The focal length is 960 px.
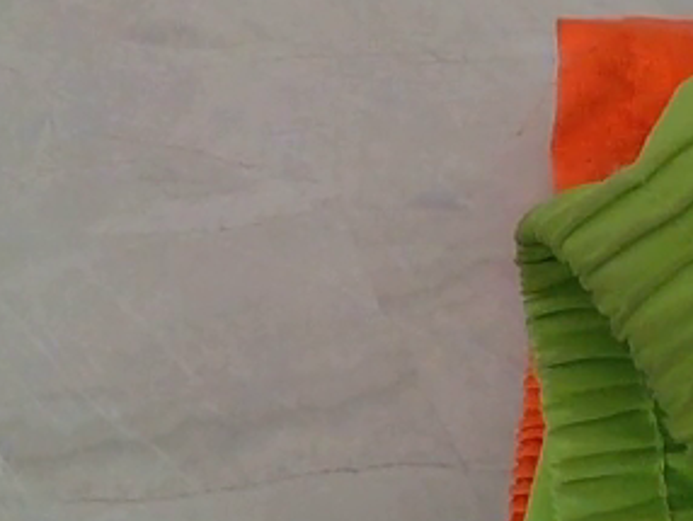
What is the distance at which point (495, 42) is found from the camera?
0.286 metres

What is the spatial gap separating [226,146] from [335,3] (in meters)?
0.072

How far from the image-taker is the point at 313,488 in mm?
197

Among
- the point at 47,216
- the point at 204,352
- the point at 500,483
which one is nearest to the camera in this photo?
the point at 500,483

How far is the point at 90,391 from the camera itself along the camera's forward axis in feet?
0.722

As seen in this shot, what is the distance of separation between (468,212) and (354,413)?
0.211 feet

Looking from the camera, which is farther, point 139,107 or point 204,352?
point 139,107

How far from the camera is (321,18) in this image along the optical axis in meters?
0.305

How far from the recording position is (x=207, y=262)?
242 millimetres

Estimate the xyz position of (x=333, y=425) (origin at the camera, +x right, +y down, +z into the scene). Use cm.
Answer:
(-0.3, 3.5, 20.6)

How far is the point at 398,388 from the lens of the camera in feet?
0.690

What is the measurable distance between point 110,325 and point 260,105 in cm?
8.4

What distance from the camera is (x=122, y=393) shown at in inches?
8.60

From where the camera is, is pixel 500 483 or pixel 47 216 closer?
pixel 500 483

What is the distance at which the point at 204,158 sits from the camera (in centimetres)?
26.7

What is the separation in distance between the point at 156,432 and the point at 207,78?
12.4 centimetres

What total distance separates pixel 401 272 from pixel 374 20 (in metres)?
0.105

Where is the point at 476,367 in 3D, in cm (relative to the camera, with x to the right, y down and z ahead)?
(2.9, 2.3, 21.2)

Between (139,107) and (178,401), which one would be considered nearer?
(178,401)

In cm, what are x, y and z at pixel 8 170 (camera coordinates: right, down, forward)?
(-9.7, -2.6, 27.4)

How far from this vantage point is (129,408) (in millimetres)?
216

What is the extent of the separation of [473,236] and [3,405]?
0.388 ft

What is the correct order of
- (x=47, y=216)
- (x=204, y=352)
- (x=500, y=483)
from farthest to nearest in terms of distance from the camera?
(x=47, y=216)
(x=204, y=352)
(x=500, y=483)
